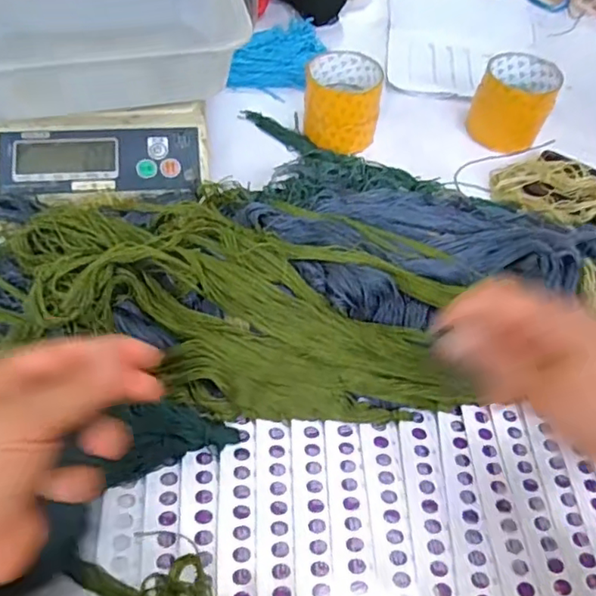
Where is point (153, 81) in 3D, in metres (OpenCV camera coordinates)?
(-0.133, -0.200, 0.525)

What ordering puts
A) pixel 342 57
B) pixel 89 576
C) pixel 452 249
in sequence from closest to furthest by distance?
pixel 89 576, pixel 452 249, pixel 342 57

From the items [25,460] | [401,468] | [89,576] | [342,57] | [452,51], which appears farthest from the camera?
[452,51]

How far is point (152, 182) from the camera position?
540mm

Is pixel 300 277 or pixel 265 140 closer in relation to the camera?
pixel 300 277

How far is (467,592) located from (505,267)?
0.802ft

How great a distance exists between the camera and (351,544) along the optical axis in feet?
1.260

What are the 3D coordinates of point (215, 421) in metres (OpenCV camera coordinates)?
(-0.060, 0.090, 0.417)

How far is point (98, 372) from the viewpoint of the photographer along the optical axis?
0.297 metres

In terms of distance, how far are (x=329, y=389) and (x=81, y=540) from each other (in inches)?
7.66

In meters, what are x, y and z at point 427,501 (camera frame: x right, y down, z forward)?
(0.092, 0.144, 0.403)

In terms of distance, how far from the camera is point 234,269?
420mm

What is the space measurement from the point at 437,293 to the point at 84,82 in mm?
365

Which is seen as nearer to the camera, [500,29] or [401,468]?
[401,468]

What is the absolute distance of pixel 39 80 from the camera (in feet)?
1.654

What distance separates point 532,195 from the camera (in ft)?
1.944

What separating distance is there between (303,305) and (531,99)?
376 mm

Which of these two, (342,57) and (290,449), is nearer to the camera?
(290,449)

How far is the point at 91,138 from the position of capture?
21.63 inches

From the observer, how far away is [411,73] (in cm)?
74.2

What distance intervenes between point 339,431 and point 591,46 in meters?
0.740

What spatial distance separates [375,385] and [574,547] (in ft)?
0.566

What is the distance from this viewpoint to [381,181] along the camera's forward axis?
1.899 ft
